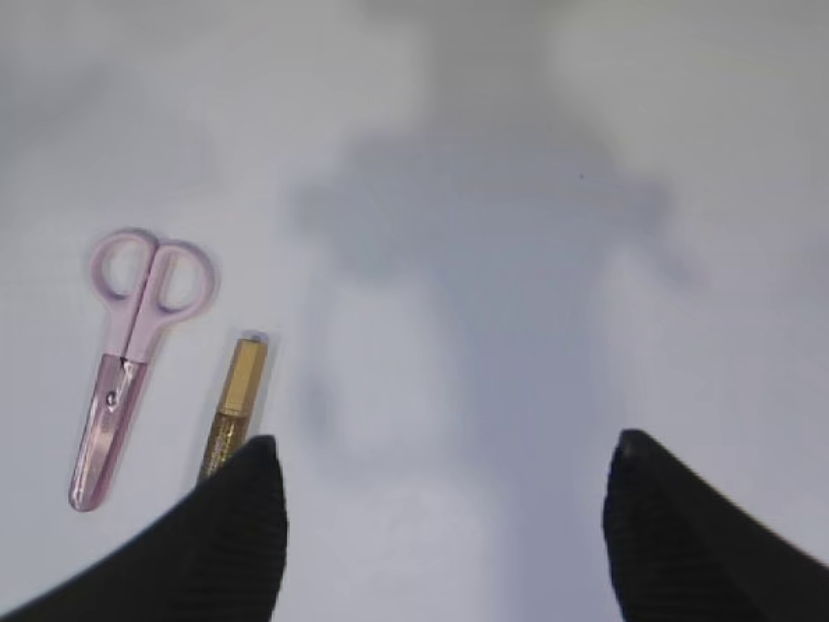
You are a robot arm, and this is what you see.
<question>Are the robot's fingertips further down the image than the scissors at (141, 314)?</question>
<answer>Yes.</answer>
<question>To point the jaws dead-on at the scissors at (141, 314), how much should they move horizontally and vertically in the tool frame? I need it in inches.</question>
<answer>Shift 5.0 in to the left and 2.1 in down.</answer>
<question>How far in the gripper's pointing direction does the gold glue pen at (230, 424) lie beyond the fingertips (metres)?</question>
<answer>That'd be 0.149 m.</answer>
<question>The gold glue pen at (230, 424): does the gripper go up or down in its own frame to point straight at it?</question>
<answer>Shift down.</answer>
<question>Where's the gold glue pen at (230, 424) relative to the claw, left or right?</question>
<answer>It's left for the gold glue pen at (230, 424).</answer>
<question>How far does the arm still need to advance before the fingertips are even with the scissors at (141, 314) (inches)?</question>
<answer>Roughly 6.9 in.</answer>
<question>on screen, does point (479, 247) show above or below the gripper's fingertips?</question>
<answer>In the image, point (479, 247) is above the gripper's fingertips.</answer>
